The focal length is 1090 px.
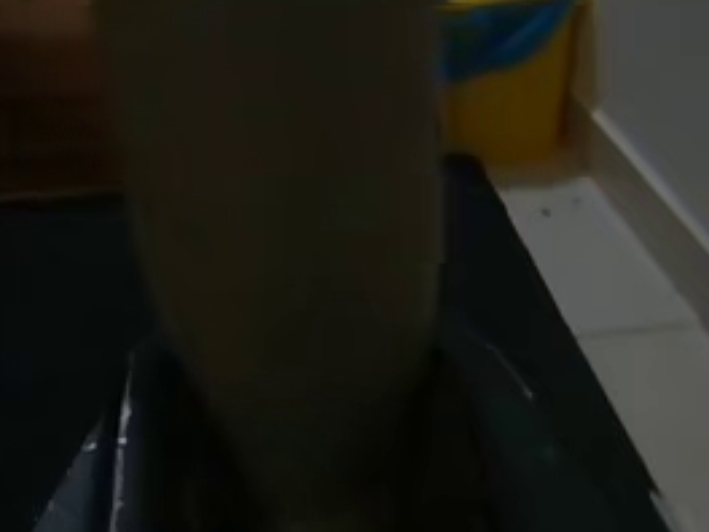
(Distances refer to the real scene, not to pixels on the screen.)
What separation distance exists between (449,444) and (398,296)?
12 mm

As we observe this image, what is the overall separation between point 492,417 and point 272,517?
0.067 ft

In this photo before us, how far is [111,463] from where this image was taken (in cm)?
8.4

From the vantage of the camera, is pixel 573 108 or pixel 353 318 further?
pixel 573 108

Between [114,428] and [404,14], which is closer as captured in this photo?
[404,14]

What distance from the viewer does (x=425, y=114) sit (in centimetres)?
7.7

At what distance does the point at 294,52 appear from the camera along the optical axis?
0.066 metres

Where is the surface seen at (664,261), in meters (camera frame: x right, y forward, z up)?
(0.343, 1.289, 0.008)

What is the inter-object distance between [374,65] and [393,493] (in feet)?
0.132

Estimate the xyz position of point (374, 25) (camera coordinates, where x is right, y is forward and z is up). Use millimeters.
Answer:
(1, 67, 15)

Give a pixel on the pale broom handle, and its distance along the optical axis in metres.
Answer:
(264, 162), 0.070 metres

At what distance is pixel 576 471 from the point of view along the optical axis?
3.23 inches

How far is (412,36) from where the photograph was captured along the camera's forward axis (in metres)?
0.071

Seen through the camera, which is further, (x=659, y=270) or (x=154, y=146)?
(x=659, y=270)

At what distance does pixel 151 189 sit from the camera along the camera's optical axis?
7.5 centimetres

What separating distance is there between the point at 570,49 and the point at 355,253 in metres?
1.429

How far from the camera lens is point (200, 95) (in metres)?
0.068

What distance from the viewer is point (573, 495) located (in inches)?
3.15
